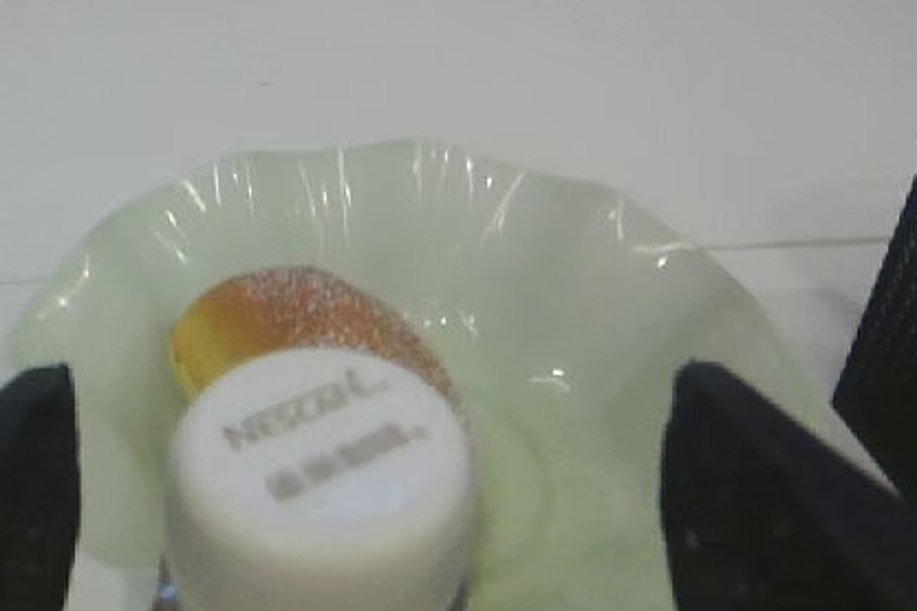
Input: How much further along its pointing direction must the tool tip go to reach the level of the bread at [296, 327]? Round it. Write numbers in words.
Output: fifteen centimetres
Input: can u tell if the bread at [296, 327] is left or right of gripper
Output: left
